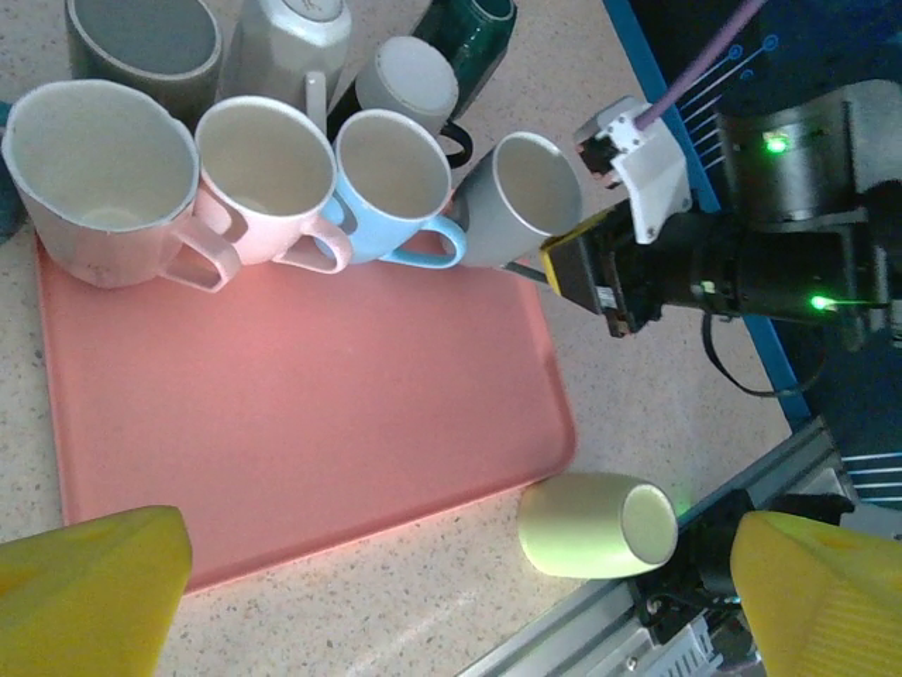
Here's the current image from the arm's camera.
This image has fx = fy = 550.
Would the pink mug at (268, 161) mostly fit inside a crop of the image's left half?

yes

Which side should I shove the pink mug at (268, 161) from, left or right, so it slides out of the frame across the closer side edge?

right

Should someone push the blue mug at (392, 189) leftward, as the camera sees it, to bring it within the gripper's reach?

no

